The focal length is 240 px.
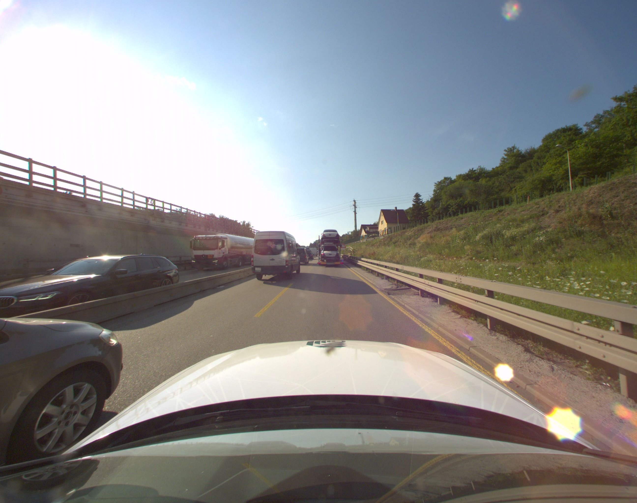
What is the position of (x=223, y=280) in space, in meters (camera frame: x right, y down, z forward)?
(-4.82, 1.43, 11.52)

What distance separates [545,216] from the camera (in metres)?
17.2

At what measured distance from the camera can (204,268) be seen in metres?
19.8

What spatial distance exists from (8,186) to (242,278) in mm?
11850

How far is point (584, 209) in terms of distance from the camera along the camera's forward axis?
13.2m

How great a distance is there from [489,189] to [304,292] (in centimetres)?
4957

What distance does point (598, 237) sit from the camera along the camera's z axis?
39.3ft

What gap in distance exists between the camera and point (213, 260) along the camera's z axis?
19799 mm

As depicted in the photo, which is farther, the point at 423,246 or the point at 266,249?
the point at 423,246

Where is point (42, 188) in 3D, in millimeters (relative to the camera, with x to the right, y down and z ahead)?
(-15337, -3300, 13022)

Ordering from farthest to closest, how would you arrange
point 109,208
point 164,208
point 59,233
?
1. point 164,208
2. point 109,208
3. point 59,233

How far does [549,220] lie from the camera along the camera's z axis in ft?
53.8

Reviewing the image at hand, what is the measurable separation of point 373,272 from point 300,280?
6.20 m

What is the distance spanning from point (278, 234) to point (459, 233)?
18.2m

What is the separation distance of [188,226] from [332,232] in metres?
16.5

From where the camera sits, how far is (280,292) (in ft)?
29.5

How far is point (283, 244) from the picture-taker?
1191 cm

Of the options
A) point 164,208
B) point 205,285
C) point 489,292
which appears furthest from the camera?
point 164,208

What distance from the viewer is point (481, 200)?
145 ft

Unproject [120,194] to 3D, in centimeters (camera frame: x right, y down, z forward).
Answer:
(-1516, -408, 1784)

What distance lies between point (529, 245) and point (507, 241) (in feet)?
8.84

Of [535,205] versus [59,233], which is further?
[535,205]

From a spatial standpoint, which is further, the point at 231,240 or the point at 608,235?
the point at 231,240
